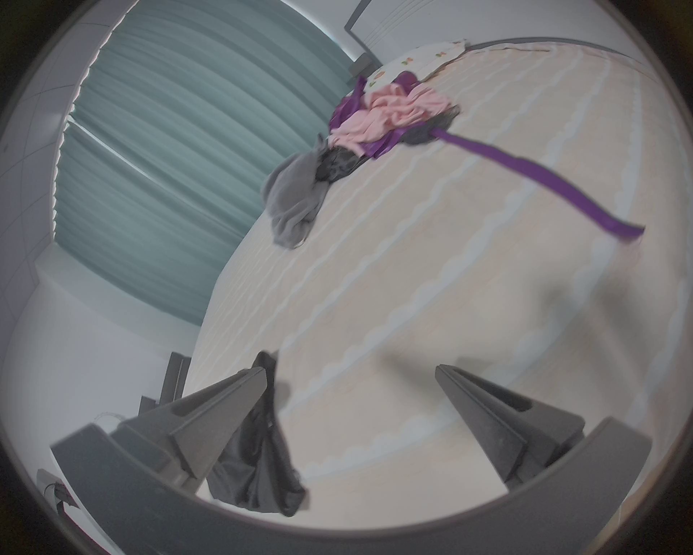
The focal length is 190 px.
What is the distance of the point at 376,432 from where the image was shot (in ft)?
0.358

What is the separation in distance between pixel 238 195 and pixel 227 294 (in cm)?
105.7

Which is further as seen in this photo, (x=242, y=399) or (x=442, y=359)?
(x=442, y=359)

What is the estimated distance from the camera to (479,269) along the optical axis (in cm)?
11.5

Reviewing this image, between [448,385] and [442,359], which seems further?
[442,359]

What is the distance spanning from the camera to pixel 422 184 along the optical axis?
19.7 cm

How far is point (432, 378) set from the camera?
10.5 cm

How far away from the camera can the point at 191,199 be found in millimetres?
1222

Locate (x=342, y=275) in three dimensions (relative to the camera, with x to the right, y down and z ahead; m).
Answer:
(-0.004, -0.003, 0.222)

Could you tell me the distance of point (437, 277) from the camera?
136 mm

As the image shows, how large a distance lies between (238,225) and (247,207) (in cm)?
19.5

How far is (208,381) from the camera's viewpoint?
439mm

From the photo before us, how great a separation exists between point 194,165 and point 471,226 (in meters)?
1.797

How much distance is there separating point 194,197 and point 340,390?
6.015 feet

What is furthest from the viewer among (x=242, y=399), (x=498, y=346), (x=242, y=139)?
(x=242, y=139)

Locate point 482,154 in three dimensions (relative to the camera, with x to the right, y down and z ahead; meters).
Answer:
(0.145, -0.132, 0.149)

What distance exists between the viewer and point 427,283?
14.1 centimetres

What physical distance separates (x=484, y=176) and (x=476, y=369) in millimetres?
169

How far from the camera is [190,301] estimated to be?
188.4cm

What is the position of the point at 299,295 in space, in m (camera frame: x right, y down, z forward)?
(-0.068, 0.026, 0.271)

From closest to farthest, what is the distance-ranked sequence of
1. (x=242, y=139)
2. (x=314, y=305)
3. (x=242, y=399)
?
(x=242, y=399)
(x=314, y=305)
(x=242, y=139)

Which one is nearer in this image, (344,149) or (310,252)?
(310,252)

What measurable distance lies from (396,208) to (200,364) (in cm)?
90.4
